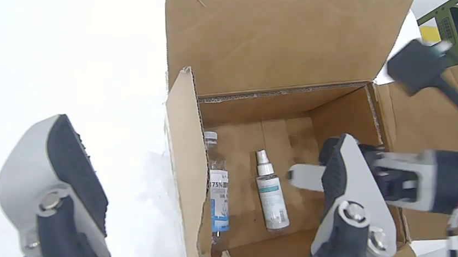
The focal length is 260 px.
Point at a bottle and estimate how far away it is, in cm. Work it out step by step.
Position in the image: (268, 181)
Edges: (261, 150), (278, 229)
Size in the image = √((278 − 261)² + (229 − 150)²) = 81 px
Actual size ≈ 13.8 cm
Depth = focal length × actual size / size in the image = 260 × 13.8 / 81 = 44.3 cm
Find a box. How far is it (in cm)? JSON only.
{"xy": [280, 74], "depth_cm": 33.1}
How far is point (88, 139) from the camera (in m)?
0.441
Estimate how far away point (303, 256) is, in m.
0.363
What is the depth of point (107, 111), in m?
0.456
